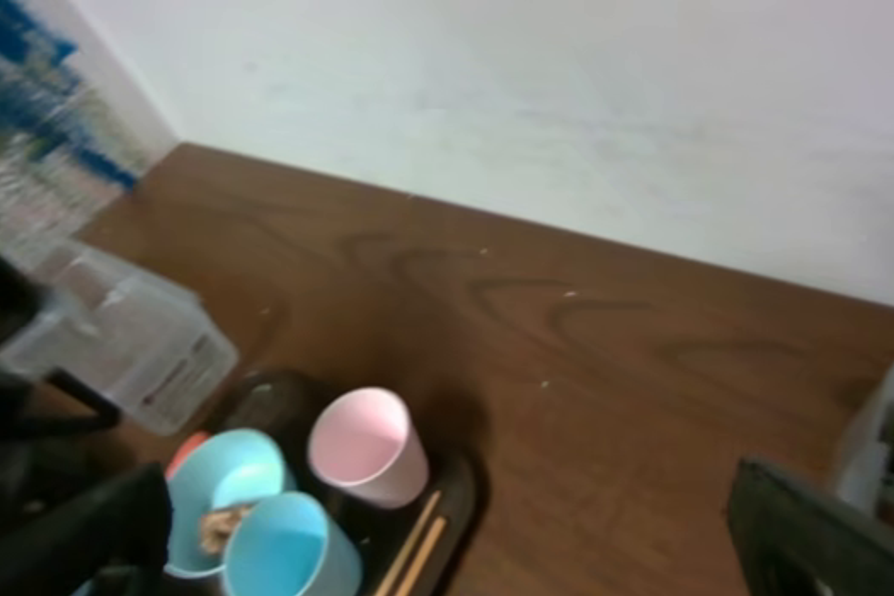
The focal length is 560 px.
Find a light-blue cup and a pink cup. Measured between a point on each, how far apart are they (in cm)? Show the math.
Light-blue cup: at (292, 554), depth ~ 40.2 cm
Pink cup: at (366, 457), depth ~ 42.5 cm
Gap across the image ~ 8.3 cm
Depth gap = 42.5 - 40.2 = 2.3 cm
Total distance = sqrt(gap across the image**2 + depth gap**2) = sqrt(8.3**2 + 2.3**2) = 8.6 cm
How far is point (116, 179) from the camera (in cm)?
94.7
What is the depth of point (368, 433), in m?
0.43
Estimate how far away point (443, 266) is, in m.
0.61
